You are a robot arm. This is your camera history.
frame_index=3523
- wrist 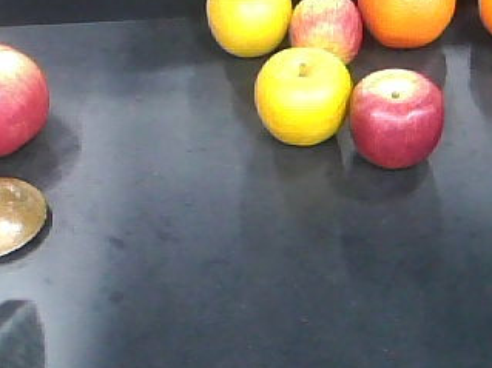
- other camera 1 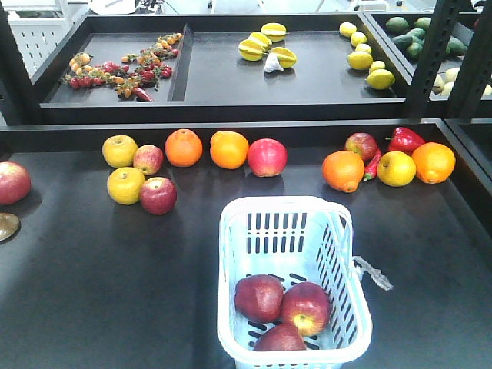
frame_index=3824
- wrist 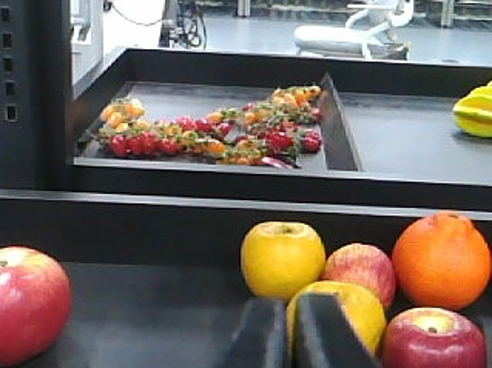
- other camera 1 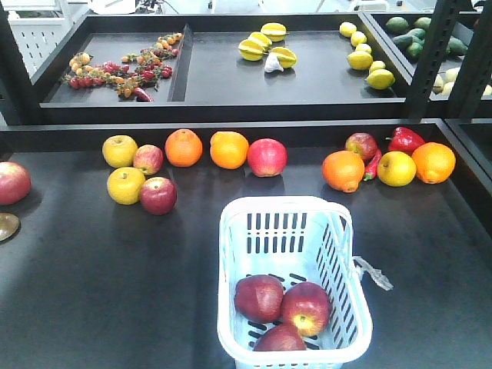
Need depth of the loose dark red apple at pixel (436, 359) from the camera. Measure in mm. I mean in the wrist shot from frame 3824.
547 millimetres.

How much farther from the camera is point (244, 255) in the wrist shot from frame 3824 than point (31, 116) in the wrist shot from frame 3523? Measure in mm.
99 millimetres.

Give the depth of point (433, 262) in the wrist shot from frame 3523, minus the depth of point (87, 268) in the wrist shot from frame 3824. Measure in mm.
-220 millimetres.

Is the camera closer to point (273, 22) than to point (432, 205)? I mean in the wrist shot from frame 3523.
No.

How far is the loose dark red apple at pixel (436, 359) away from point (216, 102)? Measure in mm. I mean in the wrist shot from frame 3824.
913 millimetres.

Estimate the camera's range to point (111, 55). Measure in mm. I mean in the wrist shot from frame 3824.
1412 millimetres.

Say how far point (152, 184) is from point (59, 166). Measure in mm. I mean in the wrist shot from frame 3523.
80 millimetres.

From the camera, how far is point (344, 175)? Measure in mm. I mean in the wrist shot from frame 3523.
621 millimetres.

